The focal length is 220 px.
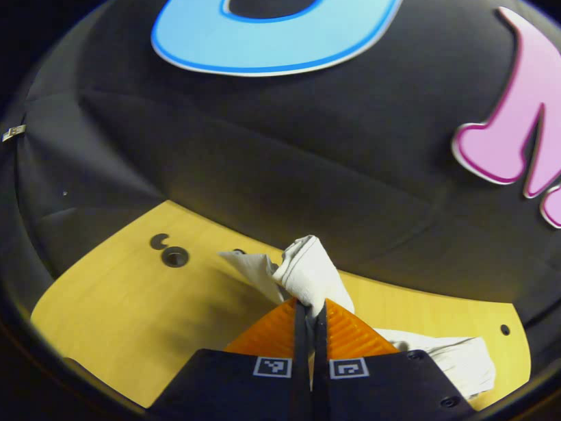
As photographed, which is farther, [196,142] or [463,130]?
[196,142]

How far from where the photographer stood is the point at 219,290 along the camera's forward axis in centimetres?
31.5

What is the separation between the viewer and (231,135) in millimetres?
248

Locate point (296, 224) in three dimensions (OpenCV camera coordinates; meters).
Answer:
(0.024, 0.025, 0.331)

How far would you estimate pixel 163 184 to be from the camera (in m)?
0.395

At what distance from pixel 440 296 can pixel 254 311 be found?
394mm

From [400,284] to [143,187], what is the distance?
592 mm

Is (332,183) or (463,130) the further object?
(332,183)

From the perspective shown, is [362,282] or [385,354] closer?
[385,354]

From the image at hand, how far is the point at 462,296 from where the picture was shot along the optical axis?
33.3cm

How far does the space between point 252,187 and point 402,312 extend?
363 mm

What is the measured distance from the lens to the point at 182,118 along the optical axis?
0.252 meters

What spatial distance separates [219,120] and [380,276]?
392 mm

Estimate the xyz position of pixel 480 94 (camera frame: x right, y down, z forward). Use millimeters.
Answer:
(177, -122, 106)

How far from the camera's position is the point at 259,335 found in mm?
93

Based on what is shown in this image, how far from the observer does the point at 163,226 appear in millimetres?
402

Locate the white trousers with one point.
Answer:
[315,270]

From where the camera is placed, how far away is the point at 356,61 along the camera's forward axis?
0.140 meters
